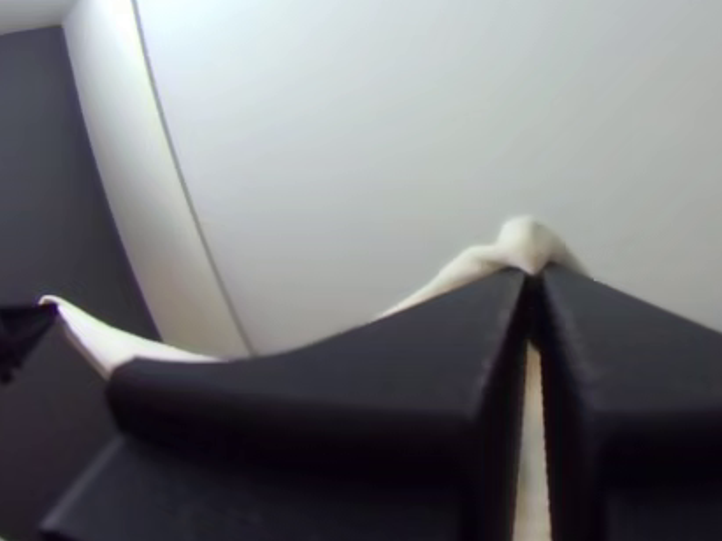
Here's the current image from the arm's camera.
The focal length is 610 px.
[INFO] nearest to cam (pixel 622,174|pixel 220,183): pixel 622,174
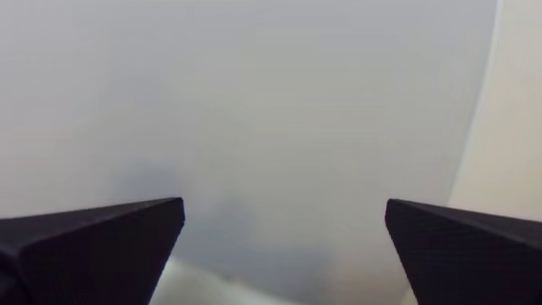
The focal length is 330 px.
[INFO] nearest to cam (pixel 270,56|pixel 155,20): pixel 155,20
